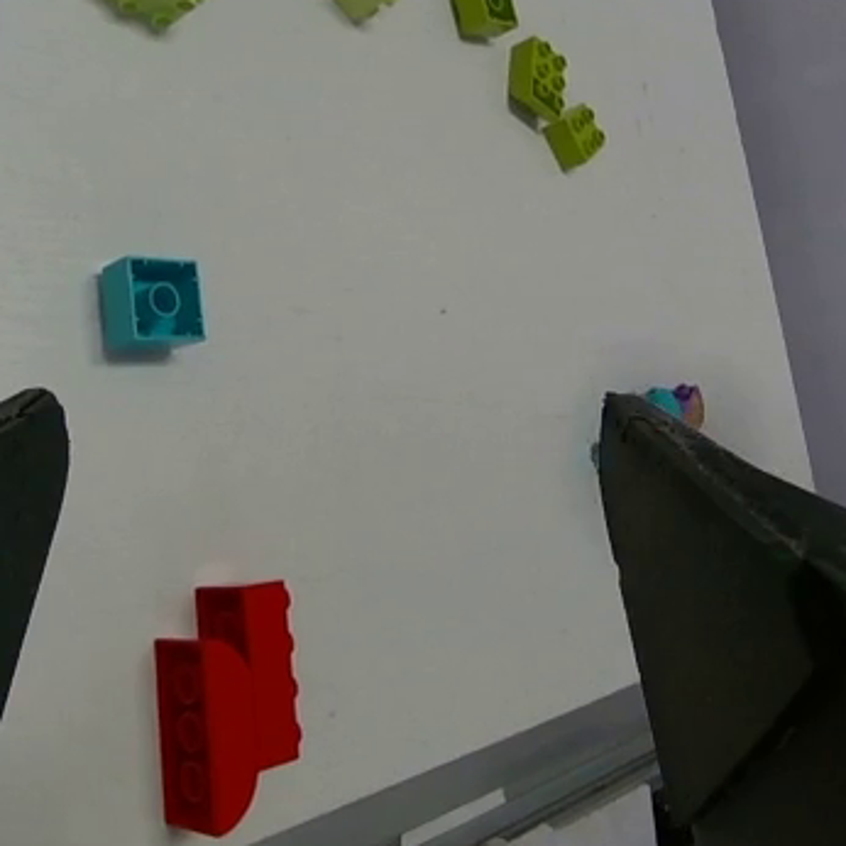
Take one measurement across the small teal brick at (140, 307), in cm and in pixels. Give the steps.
True size ~ 3.8 cm
Endpoints: (101, 311), (201, 303)
Size in pixels = sqrt((201 - 101)**2 + (311 - 303)**2) = 100 px
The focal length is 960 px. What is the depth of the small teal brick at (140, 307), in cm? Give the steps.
Distance = focal length * true size / size in pixels = 960 * 3.8 / 100 = 36.5 cm
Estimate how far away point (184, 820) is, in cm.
33.3
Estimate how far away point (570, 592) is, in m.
0.53
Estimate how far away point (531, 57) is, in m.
0.60
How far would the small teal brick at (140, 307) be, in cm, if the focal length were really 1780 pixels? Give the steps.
Distance = focal length * true size / size in pixels = 1780 * 3.8 / 100 = 67.6 cm
